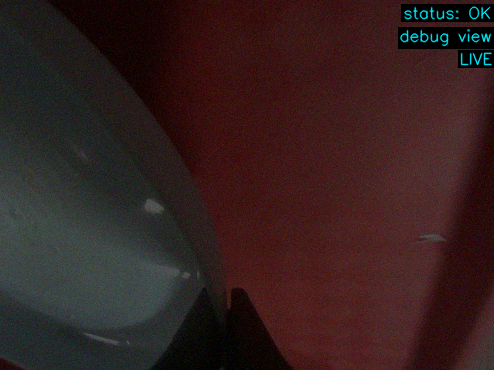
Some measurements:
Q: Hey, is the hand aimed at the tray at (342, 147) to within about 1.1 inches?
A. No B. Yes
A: A.
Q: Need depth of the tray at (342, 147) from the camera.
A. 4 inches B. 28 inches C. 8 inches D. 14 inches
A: A.
